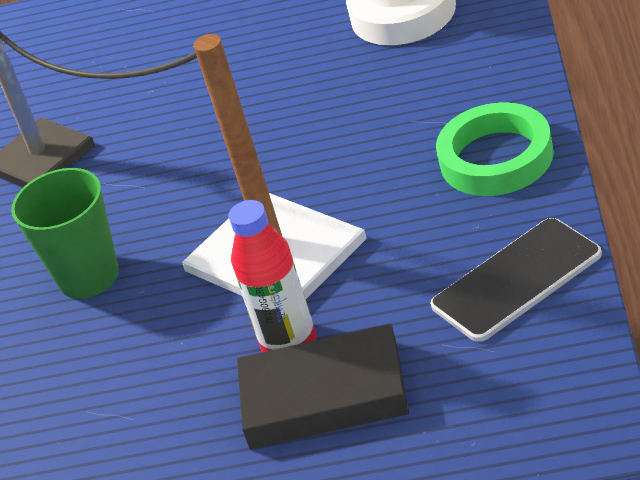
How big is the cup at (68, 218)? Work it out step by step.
True size: about 11.8 cm
Endpoints: (41, 176), (111, 284)
Size in the image = sqrt((111 - 41)^2 + (284 - 176)^2) = 129 px
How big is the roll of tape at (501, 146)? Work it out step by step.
True size: about 10.3 cm
Endpoints: (439, 161), (550, 136)
Size in the image = sqrt((550 - 439)^2 + (161 - 136)^2) = 114 px
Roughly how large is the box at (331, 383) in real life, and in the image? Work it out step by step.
True size: about 13.4 cm
Endpoints: (241, 403), (400, 368)
Size in the image = sqrt((400 - 241)^2 + (403 - 368)^2) = 163 px
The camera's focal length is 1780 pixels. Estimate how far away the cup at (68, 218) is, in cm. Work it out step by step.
Depth = focal length * true size / size in the image = 1780 * 11.8 / 129 = 162.8 cm
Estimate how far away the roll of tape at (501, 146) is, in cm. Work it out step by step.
Depth = focal length * true size / size in the image = 1780 * 10.3 / 114 = 160.8 cm
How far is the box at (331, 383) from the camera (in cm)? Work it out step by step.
Depth = focal length * true size / size in the image = 1780 * 13.4 / 163 = 146.3 cm
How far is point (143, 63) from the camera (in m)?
1.91
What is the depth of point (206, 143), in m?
1.78
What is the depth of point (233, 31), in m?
1.92
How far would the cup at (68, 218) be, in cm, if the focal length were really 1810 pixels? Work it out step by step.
Depth = focal length * true size / size in the image = 1810 * 11.8 / 129 = 165.6 cm
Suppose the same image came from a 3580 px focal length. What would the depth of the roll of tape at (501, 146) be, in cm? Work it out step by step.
Depth = focal length * true size / size in the image = 3580 * 10.3 / 114 = 323.5 cm
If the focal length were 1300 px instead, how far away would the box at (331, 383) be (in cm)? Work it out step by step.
Depth = focal length * true size / size in the image = 1300 * 13.4 / 163 = 106.9 cm
